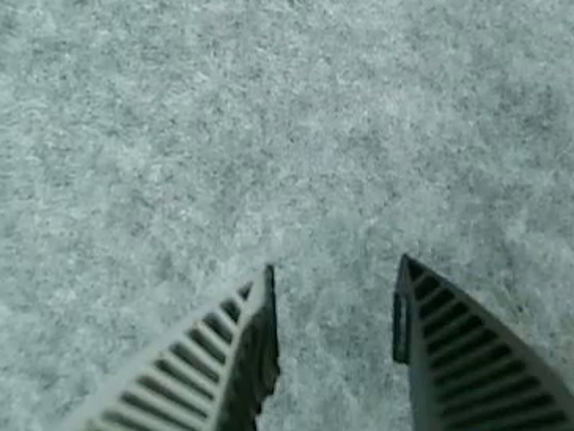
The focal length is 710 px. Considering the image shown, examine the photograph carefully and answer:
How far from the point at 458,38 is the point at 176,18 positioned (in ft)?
0.265

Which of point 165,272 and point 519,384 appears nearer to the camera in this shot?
point 519,384

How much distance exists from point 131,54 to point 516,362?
0.133 metres

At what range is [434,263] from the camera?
193mm

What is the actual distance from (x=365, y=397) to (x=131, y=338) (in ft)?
0.200

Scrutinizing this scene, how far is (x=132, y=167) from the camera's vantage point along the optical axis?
18.6 cm

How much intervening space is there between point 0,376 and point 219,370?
3.69 inches

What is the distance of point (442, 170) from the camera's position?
197 millimetres

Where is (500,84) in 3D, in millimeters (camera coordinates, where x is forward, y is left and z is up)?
(204, -63, 39)

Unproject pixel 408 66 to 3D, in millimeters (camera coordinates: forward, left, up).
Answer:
(202, -35, 43)

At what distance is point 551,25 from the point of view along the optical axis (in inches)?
8.26

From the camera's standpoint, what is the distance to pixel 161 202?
18.5cm

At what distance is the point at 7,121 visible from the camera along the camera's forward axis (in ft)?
0.606

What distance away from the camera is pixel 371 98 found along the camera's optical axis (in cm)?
19.8

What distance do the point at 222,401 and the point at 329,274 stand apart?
0.094m

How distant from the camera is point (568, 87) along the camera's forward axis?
0.207m

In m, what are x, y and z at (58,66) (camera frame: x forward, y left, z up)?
(0.188, 0.058, 0.038)

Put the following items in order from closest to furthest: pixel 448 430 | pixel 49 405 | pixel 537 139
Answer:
pixel 448 430
pixel 49 405
pixel 537 139

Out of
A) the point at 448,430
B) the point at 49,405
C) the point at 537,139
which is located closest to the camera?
the point at 448,430

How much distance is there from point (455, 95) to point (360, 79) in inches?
1.12

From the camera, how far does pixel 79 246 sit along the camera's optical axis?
18.2 centimetres

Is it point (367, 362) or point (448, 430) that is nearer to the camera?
point (448, 430)

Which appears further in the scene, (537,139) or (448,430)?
(537,139)
